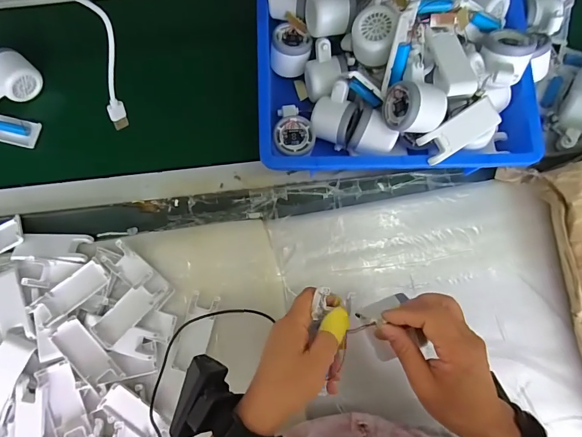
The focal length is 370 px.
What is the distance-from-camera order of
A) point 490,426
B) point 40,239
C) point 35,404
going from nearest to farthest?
point 490,426
point 35,404
point 40,239

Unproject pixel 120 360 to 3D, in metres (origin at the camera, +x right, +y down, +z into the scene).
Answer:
(-0.221, 0.183, 0.468)

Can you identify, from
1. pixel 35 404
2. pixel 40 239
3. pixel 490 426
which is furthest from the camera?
pixel 40 239

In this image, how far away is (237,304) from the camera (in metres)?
0.496

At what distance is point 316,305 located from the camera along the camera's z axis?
1.148 ft

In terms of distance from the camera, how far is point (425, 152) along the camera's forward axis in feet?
1.850

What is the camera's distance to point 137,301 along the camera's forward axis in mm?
478

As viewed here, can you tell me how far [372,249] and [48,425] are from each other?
1.544 feet

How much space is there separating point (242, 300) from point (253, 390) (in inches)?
6.98

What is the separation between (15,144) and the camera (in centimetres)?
52.8

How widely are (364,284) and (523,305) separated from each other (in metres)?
0.213

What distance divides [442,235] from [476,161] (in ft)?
0.361

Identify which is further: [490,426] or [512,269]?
[512,269]

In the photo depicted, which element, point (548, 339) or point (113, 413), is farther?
point (548, 339)

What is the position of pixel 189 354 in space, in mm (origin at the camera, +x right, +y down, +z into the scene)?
(-135, 180, 486)

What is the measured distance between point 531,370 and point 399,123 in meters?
0.379

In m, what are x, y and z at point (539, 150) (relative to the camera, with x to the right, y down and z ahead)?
(0.318, -0.087, 0.506)

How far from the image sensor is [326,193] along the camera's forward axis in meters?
0.558

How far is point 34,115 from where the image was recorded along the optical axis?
0.542 meters

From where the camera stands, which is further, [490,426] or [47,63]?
[47,63]

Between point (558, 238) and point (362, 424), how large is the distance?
0.349m

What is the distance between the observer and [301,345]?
32.7 cm

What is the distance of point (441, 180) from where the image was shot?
1.851ft
